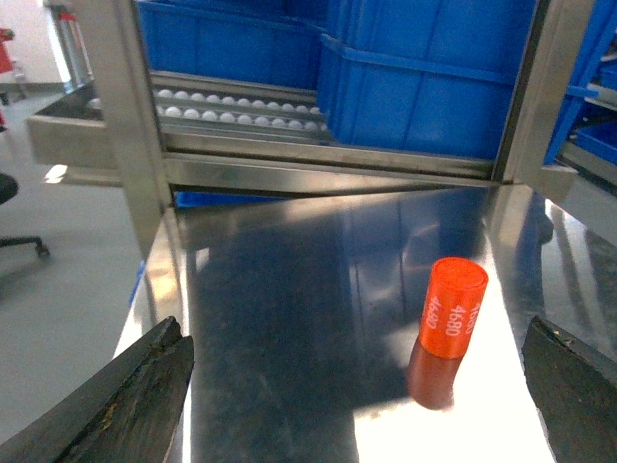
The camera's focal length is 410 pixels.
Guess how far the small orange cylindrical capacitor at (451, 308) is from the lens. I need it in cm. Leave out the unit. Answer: 33.3
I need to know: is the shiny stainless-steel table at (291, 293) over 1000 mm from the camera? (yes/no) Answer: no
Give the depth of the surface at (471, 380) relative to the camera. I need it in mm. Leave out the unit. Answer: 342
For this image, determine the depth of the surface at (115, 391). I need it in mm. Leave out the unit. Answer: 71
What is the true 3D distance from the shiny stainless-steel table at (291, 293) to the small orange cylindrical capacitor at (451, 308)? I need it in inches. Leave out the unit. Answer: 7.2
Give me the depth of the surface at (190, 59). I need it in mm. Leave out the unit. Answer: 1051
